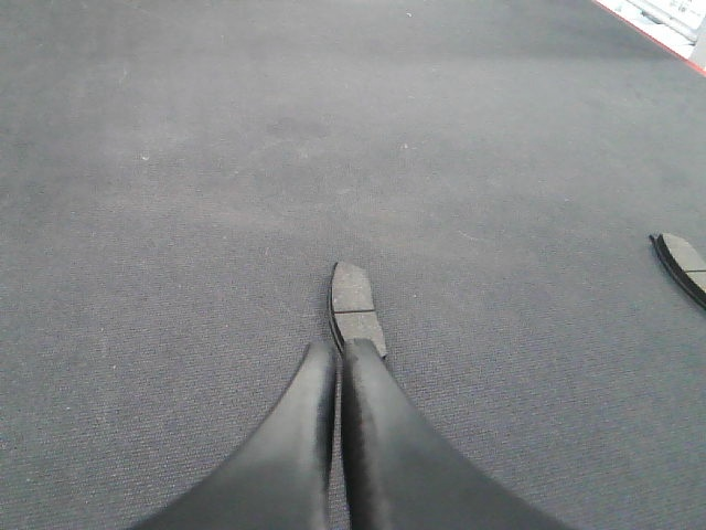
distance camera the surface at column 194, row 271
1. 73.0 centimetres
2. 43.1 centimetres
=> 2
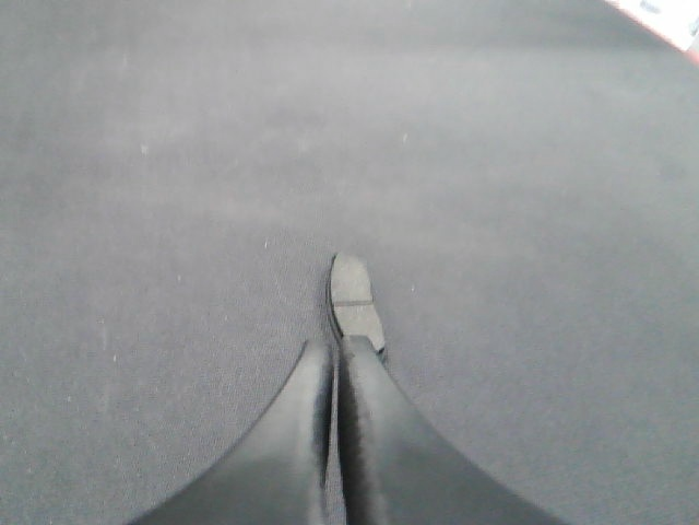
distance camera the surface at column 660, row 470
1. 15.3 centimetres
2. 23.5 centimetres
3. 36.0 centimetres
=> 3
